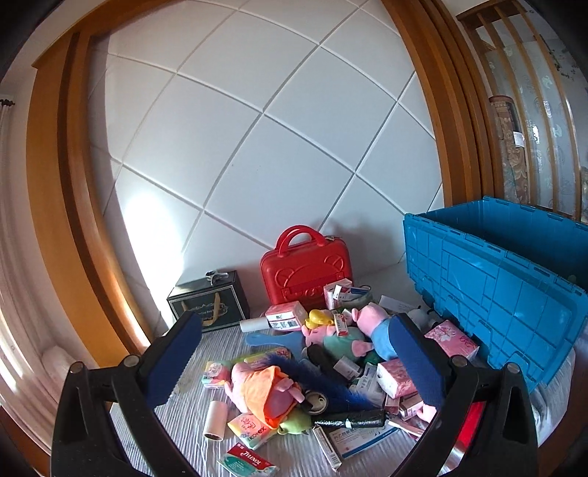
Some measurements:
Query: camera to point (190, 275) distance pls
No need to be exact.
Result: 84 centimeters
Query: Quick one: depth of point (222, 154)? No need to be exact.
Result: 74 centimeters
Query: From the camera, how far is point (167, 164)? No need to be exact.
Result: 71 centimeters
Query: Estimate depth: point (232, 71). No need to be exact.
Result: 65 centimeters
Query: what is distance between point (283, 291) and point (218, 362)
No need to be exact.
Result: 30 centimeters
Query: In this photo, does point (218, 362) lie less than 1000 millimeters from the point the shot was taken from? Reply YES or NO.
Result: YES
